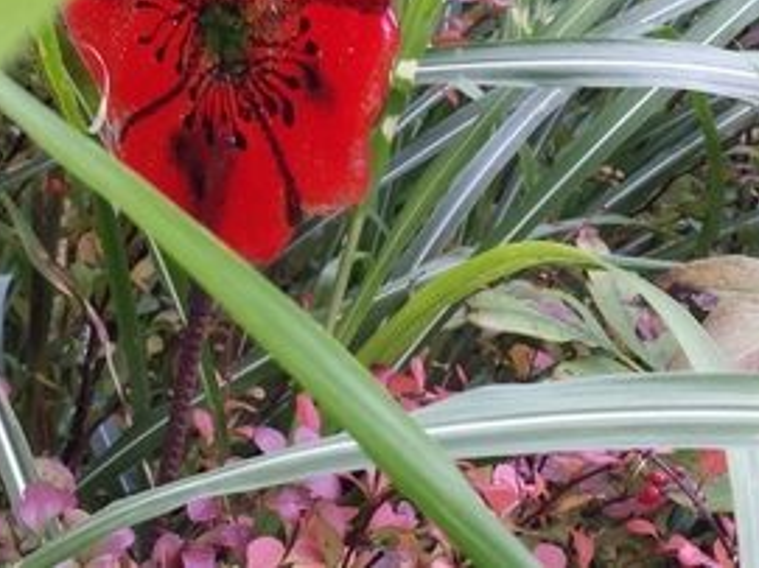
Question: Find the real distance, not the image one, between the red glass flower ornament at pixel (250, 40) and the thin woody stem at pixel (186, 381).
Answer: ~9.1 cm

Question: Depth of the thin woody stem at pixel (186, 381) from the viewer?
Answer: ~69.1 cm

